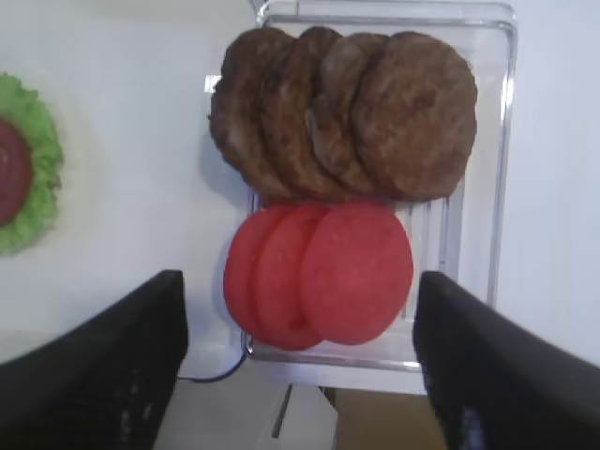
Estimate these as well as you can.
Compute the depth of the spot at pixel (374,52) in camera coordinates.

9.2 inches

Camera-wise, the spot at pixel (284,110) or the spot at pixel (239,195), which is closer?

The spot at pixel (284,110)

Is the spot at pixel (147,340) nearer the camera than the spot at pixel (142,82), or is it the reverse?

The spot at pixel (147,340)

